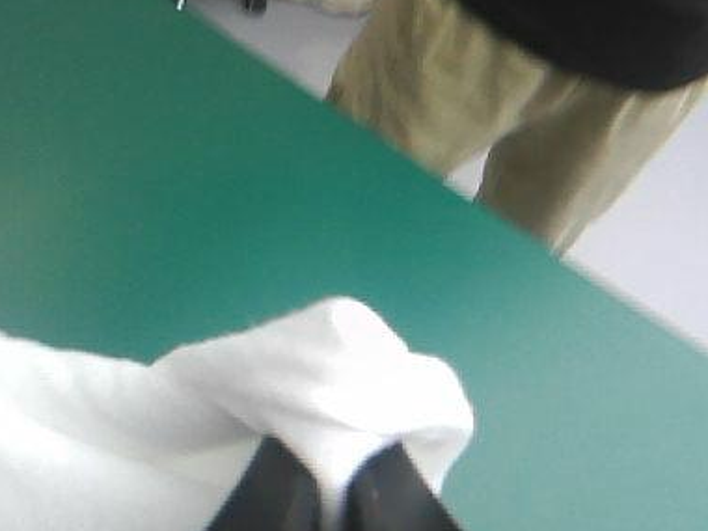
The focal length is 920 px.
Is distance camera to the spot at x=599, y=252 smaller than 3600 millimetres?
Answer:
yes
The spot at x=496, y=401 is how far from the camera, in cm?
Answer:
It's 67.4 centimetres away.
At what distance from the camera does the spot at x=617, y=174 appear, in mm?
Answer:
Roughly 1016 millimetres.
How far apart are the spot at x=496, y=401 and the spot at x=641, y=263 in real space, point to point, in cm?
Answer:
140.6 centimetres or so.
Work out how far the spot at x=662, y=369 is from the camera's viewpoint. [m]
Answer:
Maybe 0.743 metres.
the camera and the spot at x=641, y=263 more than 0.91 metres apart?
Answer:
yes
